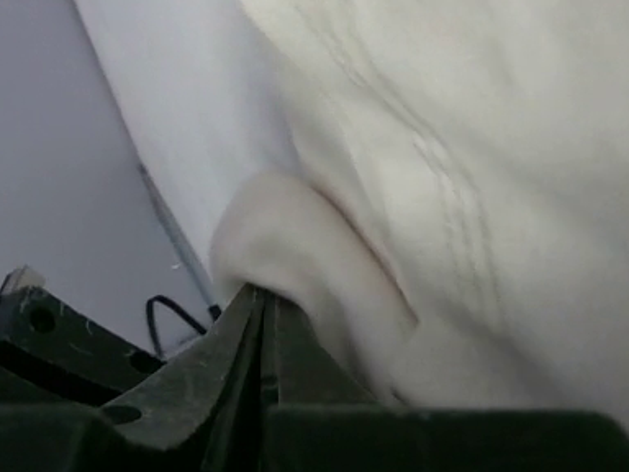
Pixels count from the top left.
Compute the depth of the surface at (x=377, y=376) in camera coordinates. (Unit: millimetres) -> 130 millimetres
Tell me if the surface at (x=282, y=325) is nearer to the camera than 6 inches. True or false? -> true
